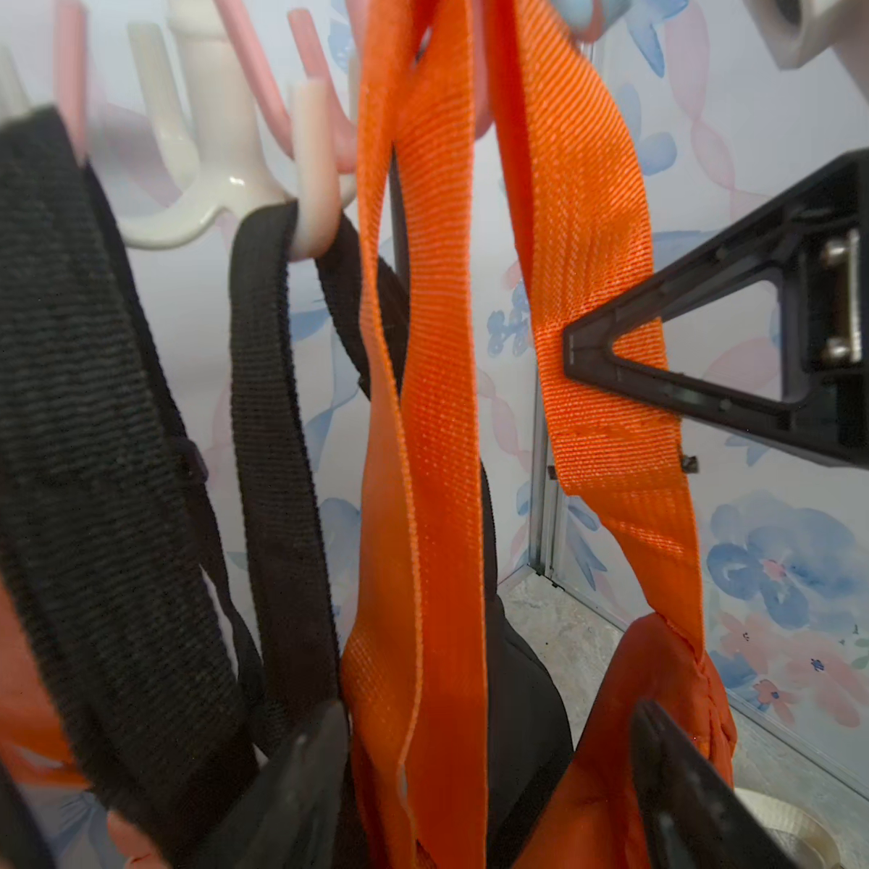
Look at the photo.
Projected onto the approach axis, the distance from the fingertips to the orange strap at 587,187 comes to 7.8 centimeters.
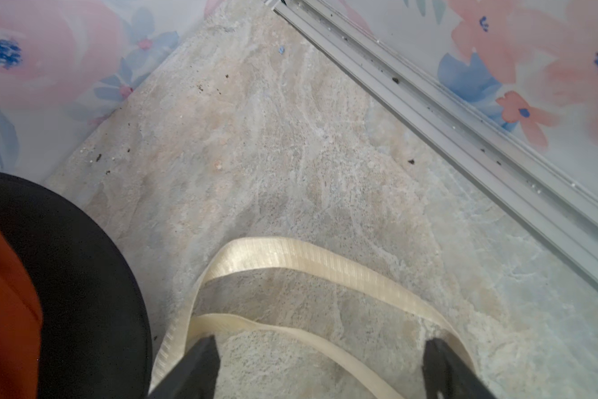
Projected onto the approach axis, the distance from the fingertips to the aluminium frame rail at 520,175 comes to 14.7 centimeters.
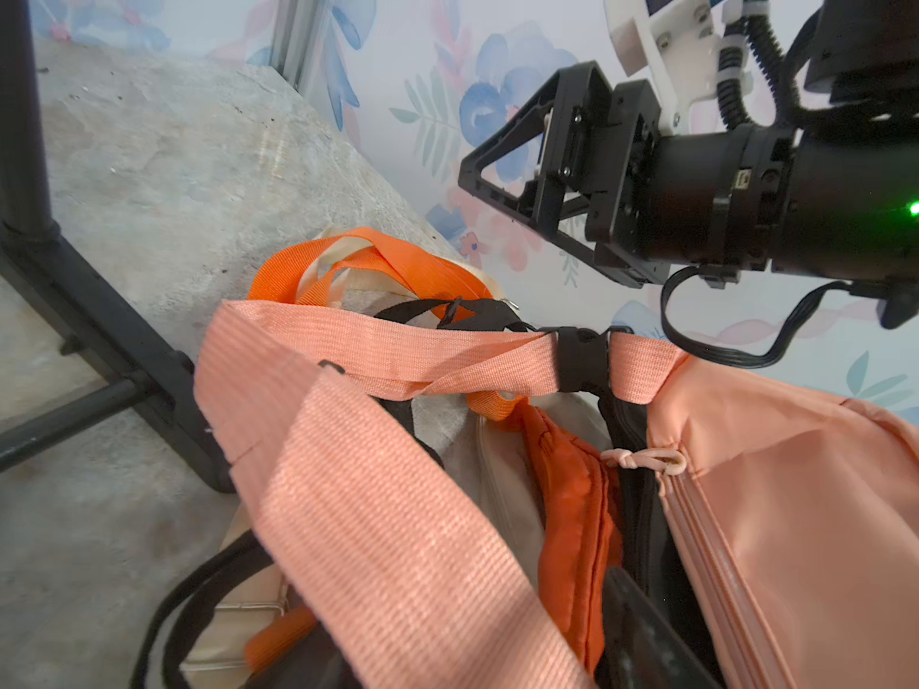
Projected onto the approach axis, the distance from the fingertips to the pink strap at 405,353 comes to 17.0 centimeters.
